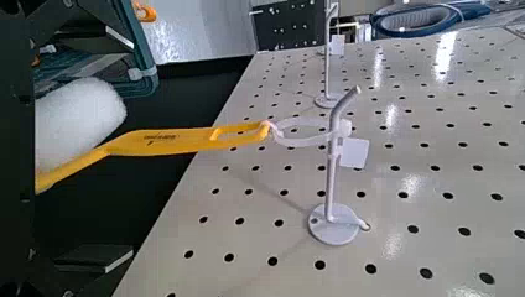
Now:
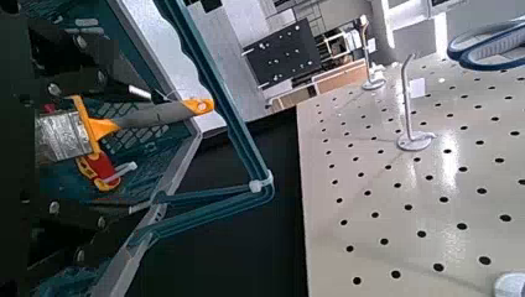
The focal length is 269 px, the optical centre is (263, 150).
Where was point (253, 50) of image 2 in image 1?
[261, 12]
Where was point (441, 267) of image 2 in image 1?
[285, 193]
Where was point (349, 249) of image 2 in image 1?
[225, 169]
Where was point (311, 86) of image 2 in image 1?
hidden
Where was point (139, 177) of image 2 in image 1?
[56, 64]
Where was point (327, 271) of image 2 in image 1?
[196, 181]
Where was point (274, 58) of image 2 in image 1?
[280, 27]
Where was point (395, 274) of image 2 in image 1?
[248, 191]
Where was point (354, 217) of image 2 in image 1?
[244, 146]
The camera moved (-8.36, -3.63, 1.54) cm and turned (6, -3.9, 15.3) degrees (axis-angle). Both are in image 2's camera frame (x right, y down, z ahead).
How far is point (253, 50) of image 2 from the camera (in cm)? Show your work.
Same point in image 1: (261, 12)
Lens distortion: small
With the camera's turn undone = (261, 12) rotated by (-6, 3.9, -15.3) degrees = (248, 49)
Parallax in x = 248 - 253 = -5 px, too small to triangulate
Depth by eye ≈ 430.4 cm
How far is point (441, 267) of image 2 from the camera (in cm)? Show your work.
Same point in image 1: (285, 193)
Lens distortion: small
With the camera's turn undone = (285, 193) rotated by (-6, 3.9, -15.3) degrees = (319, 213)
Parallax in x = 319 - 441 = -122 px
Pixels from centre = 319 - 263 = 56 px
Depth = (focal length * move right - pixels from centre * move ahead) / parallax = (269 * (-8.36) - 56 * 1.54) / (-122) = (-2248.84 - 86.24) / (-122) = -2335.08 / (-122) = 19.1 cm
